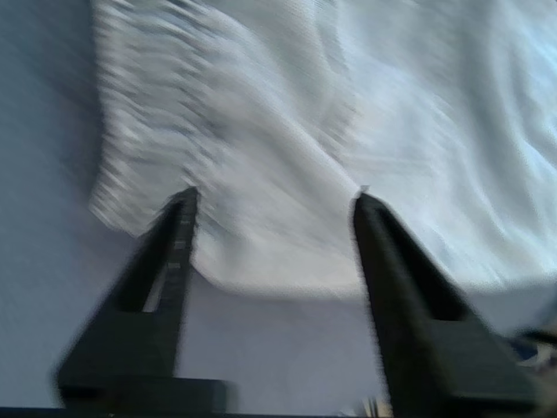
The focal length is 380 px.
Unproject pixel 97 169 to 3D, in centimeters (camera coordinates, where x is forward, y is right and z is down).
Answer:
(15.2, -7.6, -1.7)

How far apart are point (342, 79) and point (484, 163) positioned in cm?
17.4

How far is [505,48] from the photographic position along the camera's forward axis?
305 millimetres

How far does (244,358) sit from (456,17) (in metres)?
0.275

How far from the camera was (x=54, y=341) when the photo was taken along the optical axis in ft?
0.464

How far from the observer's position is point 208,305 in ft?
0.619

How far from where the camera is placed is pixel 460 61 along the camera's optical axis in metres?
0.293

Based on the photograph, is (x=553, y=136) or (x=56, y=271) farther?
(x=553, y=136)

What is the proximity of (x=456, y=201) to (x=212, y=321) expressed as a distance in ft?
0.712

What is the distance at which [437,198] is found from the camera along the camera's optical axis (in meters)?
0.290

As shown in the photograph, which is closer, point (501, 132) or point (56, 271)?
point (56, 271)

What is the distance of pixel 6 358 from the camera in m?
0.131

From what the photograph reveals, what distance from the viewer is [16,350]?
13.3cm

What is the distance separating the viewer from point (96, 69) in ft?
0.493

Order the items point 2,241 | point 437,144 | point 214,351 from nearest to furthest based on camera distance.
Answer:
point 2,241, point 214,351, point 437,144

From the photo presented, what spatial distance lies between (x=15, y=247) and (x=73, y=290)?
2.8cm

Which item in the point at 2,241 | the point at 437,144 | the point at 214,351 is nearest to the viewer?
the point at 2,241

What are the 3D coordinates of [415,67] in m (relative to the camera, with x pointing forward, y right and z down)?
(0.268, 0.093, -0.097)

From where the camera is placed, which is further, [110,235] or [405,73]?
[405,73]

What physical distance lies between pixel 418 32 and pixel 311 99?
123 mm

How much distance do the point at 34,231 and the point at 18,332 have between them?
39mm

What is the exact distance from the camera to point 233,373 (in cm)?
20.1

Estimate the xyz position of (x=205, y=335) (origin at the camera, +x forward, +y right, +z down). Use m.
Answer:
(0.188, -0.037, 0.064)
